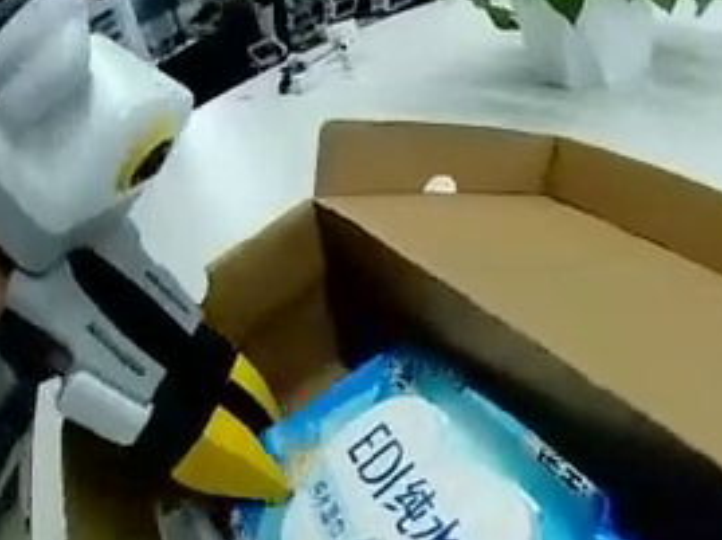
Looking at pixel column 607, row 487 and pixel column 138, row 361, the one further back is pixel column 138, row 361.
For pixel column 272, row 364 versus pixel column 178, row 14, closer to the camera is pixel column 272, row 364.
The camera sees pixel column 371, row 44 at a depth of 125.8 cm.
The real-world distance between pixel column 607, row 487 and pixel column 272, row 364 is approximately 19.6 cm.
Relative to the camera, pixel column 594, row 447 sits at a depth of 12.8 cm.
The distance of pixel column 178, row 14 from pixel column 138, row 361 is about 680.8 cm.
